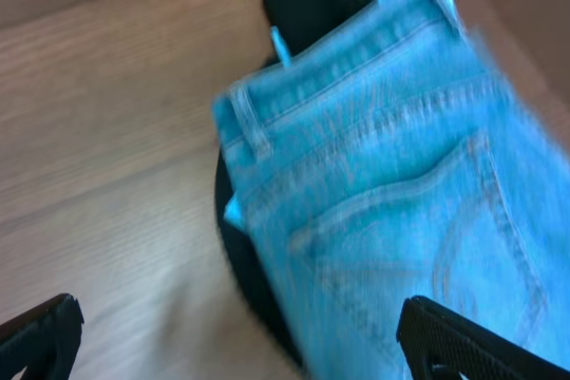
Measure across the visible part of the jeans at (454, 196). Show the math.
Physical size ≈ 22.2 cm
Edges: (270, 277), (560, 151)
Size in pixels = √((560 - 270)² + (277 - 151)²) = 316 px
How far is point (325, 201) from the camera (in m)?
0.216
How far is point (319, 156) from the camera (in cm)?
21.8
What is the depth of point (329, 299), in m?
0.213
